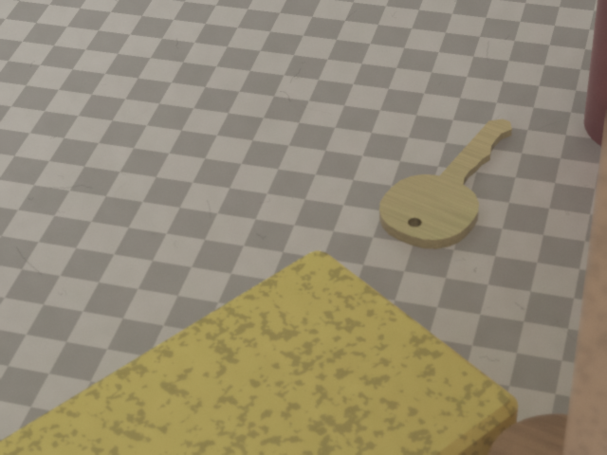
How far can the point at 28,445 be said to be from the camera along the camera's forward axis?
0.30 meters

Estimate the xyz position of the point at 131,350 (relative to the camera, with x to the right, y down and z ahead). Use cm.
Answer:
(-4.5, 3.2, 36.9)

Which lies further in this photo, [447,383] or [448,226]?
[448,226]

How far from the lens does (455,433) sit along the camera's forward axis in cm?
30.3

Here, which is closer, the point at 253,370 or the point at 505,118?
the point at 253,370

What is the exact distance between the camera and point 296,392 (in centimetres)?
31.3

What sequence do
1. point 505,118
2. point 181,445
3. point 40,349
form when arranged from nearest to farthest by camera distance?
point 181,445
point 40,349
point 505,118

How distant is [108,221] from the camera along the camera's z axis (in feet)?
1.34

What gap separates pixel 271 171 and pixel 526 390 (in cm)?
11.1

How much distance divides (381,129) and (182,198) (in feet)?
0.22

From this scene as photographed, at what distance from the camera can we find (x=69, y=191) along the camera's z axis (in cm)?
41.8

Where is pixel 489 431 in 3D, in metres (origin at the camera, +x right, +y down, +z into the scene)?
(0.040, 0.044, 0.306)

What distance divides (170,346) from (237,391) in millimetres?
22

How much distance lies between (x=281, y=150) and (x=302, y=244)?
0.140 feet

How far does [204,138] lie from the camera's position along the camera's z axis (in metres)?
0.43

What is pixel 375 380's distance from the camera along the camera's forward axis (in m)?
0.32

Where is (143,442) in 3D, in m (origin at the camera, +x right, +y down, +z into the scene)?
(-0.034, 0.046, 0.305)

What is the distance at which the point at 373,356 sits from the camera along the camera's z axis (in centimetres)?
32.0

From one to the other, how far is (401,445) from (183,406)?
4.9 centimetres

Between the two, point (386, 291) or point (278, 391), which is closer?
point (278, 391)

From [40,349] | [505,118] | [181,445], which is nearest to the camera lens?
[181,445]

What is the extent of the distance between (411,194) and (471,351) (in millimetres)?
60

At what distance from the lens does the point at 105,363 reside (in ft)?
1.20
